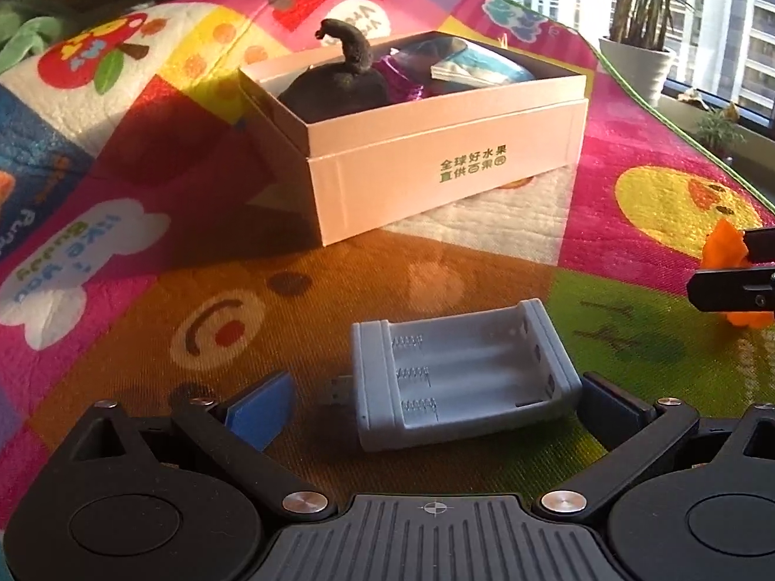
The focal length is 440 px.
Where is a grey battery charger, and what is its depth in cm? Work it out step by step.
Position in the image: (462, 372)
Endpoints: (352, 390), (570, 360)
Size in pixels = sqrt((570 - 352)^2 + (390 - 360)^2) = 220 px
Real size: about 7.2 cm
Depth = focal length * real size / size in pixels = 440 * 7.2 / 220 = 14.4 cm
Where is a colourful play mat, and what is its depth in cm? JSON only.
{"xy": [138, 292], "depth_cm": 20.6}
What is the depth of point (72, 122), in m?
0.293
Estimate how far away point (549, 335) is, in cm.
14.8
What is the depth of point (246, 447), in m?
0.075
